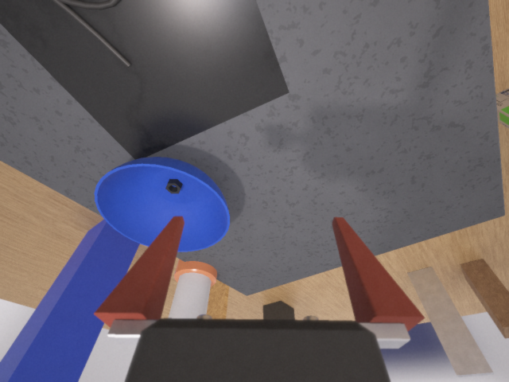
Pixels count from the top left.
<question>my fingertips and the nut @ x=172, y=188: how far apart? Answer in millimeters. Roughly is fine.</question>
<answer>~234 mm</answer>
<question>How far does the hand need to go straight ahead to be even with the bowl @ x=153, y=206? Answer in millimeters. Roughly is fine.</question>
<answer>~158 mm</answer>
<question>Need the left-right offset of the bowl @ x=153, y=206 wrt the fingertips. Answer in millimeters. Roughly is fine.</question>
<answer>Left: 159 mm</answer>
